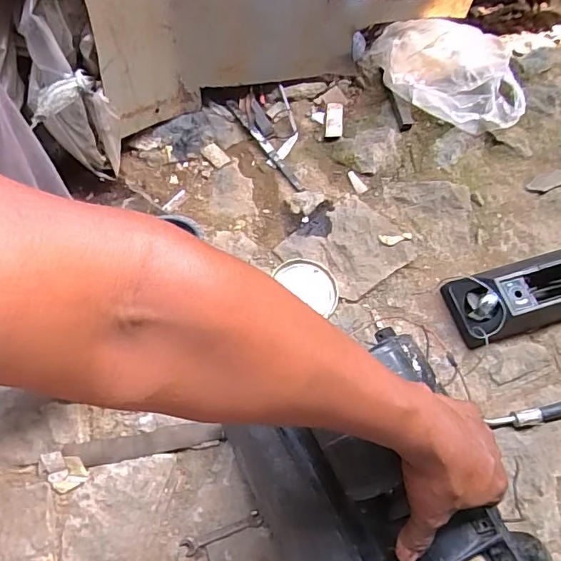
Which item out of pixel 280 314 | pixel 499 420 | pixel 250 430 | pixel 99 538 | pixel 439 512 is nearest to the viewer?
pixel 280 314

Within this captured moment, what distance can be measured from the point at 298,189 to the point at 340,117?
0.17 meters

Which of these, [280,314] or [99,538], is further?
[99,538]

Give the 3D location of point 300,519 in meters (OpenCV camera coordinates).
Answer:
(0.020, 0.240, 0.487)

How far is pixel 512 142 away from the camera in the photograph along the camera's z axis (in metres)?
0.84

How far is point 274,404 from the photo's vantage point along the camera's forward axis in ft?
0.83

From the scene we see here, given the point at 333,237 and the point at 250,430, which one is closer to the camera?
the point at 250,430

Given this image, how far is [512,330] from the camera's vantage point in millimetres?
712

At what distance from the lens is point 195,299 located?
0.21 meters

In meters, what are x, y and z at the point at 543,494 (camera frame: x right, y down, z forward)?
(0.343, 0.278, 0.632)

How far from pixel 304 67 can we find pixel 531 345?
59.6cm

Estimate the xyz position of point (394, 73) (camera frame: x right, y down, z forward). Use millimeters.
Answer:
(199, -362, 846)

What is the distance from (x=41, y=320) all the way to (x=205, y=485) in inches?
20.94

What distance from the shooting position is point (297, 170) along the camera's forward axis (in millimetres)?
823

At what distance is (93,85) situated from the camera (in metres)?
0.69

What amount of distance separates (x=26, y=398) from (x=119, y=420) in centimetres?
12.6

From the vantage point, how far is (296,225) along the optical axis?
0.79 meters

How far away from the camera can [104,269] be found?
0.633 ft

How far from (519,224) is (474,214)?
0.250ft

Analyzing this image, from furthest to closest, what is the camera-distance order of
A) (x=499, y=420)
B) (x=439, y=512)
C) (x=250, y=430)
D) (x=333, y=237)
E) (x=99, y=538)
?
(x=333, y=237), (x=499, y=420), (x=99, y=538), (x=250, y=430), (x=439, y=512)

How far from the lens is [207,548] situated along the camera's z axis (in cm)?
60.6

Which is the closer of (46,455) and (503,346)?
(46,455)

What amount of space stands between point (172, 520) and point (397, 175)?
618mm
